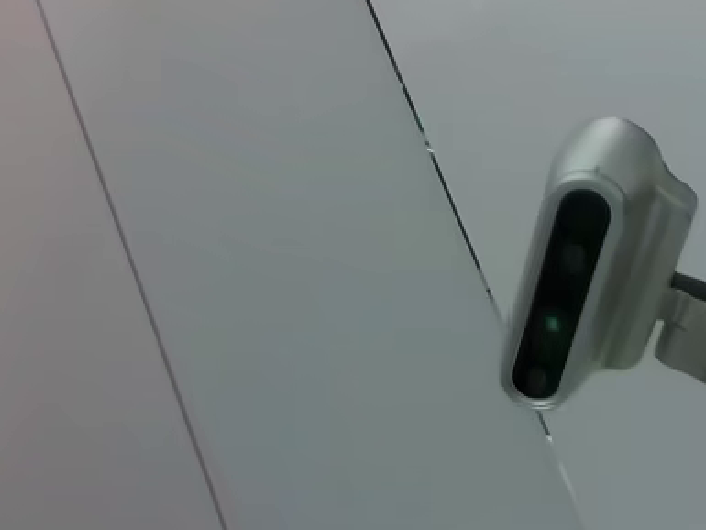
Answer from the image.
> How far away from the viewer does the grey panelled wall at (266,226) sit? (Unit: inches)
31.4 in.
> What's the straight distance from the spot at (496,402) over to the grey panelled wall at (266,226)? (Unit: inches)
10.7 in.
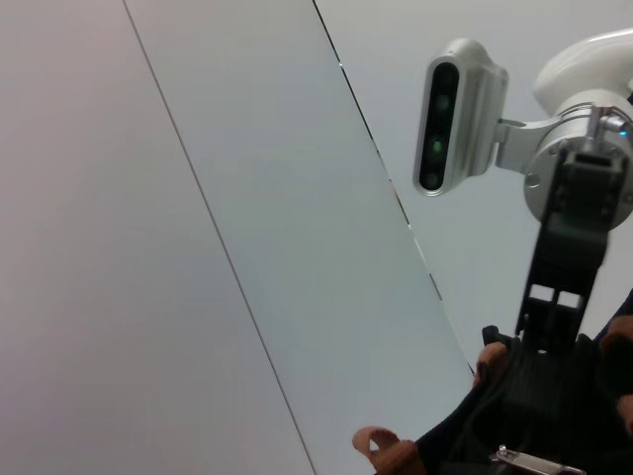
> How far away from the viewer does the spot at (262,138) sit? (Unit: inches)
30.3 in.
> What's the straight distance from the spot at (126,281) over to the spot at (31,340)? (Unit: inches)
4.0 in.
